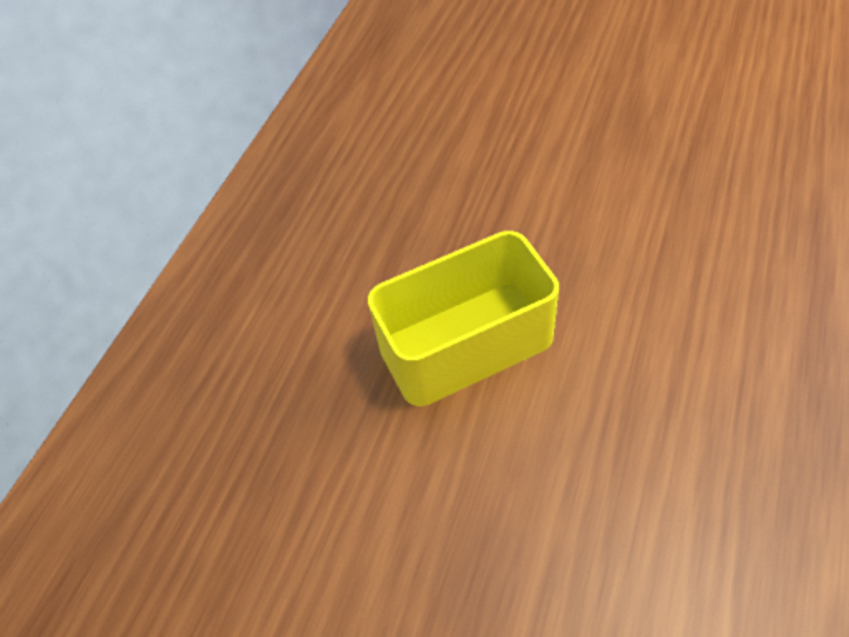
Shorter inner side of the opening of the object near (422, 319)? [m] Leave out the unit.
0.038
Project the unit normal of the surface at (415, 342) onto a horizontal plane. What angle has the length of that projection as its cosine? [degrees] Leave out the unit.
90
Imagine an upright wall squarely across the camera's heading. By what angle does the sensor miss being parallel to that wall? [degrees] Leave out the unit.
55
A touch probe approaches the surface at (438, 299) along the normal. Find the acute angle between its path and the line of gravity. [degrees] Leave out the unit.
90
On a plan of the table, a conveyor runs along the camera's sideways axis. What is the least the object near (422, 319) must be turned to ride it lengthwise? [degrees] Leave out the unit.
26
